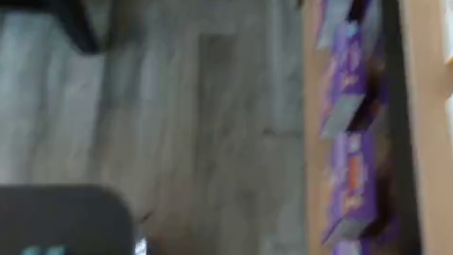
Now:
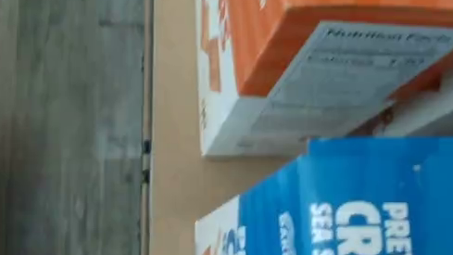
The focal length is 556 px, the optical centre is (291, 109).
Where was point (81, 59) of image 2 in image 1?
[247, 168]
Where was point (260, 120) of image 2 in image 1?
out of view
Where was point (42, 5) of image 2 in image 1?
[213, 118]
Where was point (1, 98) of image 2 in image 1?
[178, 206]
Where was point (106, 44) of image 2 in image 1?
[268, 153]
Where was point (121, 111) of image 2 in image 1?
[283, 218]
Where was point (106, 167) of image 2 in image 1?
out of view
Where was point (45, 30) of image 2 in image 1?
[216, 141]
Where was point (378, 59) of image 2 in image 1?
out of view
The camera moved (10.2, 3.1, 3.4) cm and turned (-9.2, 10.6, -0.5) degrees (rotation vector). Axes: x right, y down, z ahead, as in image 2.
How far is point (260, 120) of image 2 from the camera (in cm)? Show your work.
Match in image 1: out of view, so can't triangulate
Estimated depth ≈ 25.3 cm
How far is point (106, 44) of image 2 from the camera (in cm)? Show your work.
Match in image 1: (268, 153)
Lens distortion: small
With the camera's turn undone = (268, 153) rotated by (9.2, -10.6, 0.5) degrees = (163, 63)
Disparity in x = 163 − 106 = 57 px
Pixels from centre = 163 − 291 = -128 px
Depth = (focal length × move right − pixels from centre × move ahead) ÷ disparity = (556 × 10.2 − (-128) × 3.4) ÷ 57 = (5671.2 − (-435.2)) ÷ 57 = 6106.4 ÷ 57 = 107.1 cm
